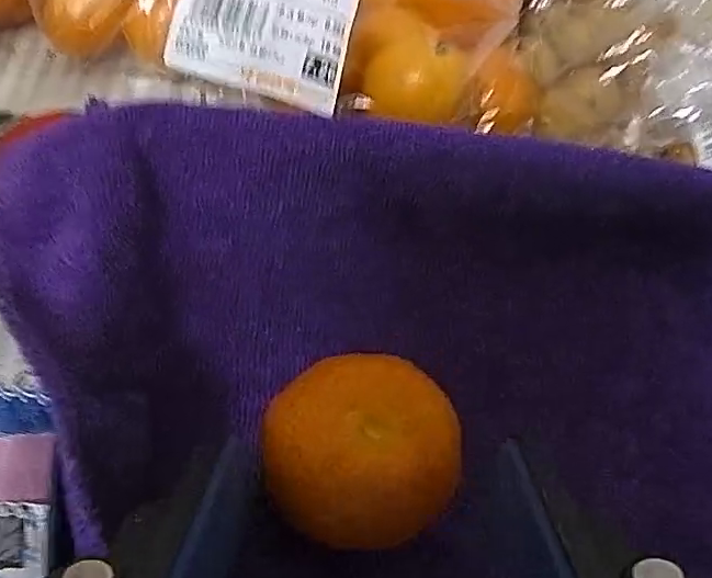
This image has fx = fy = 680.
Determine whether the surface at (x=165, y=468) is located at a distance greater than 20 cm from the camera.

no

